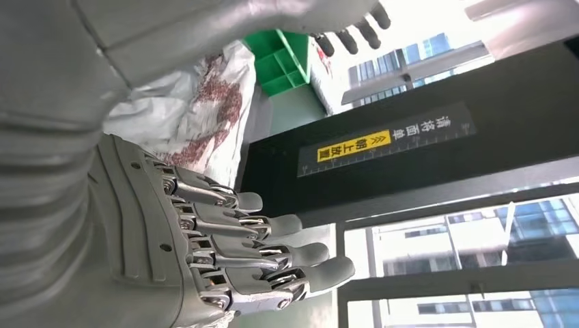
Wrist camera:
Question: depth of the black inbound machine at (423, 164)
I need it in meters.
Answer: 0.299 m.

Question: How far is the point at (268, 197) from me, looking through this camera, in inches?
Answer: 14.7 in.

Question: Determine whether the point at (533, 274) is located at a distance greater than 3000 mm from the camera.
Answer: Nope.

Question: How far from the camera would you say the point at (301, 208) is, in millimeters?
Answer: 342 mm.

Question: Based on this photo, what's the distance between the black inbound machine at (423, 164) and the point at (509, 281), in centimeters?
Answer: 242.1 cm.

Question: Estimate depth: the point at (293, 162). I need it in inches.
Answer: 15.4 in.

